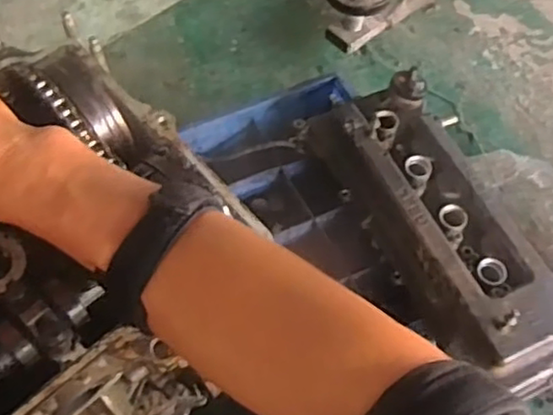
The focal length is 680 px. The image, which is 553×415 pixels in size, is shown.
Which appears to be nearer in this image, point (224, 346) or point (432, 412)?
point (432, 412)

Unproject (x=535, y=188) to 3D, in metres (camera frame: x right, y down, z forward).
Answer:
(0.395, -0.029, 1.028)

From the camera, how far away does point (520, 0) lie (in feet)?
4.24

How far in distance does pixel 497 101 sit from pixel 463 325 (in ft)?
1.76

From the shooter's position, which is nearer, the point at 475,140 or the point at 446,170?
the point at 446,170

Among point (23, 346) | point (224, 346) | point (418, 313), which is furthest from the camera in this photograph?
point (418, 313)

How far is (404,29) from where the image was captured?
4.071 ft

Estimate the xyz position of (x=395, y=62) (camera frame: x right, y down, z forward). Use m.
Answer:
(0.211, -0.255, 1.200)

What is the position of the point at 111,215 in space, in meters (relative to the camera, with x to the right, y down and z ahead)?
(-0.075, 0.004, 0.307)

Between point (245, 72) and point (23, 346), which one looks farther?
point (245, 72)

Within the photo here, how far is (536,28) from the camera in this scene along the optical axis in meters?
1.25

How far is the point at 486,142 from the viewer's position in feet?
3.74

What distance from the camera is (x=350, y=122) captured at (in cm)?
90.9

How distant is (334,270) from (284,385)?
67.1 cm

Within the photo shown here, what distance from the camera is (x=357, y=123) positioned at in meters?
0.91

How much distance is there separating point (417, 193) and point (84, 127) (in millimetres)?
561

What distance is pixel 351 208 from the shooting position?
932 mm

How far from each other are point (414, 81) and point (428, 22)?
0.36 metres

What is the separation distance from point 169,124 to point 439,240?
18.19 inches

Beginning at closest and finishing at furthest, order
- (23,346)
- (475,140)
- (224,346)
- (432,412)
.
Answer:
(432,412) → (224,346) → (23,346) → (475,140)

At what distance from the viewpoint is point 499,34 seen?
4.104ft

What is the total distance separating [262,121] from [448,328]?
430 mm

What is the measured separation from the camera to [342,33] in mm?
1165
